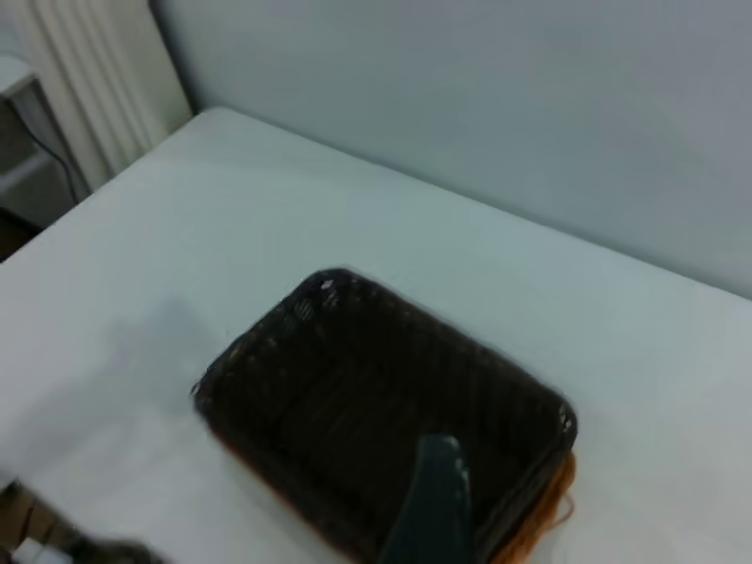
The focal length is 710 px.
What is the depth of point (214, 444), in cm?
74.3
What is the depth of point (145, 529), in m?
0.690
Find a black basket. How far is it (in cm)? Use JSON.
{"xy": [354, 401], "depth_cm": 73.1}
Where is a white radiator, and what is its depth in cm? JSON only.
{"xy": [95, 82], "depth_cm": 103.3}
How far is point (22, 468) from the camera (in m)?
0.749
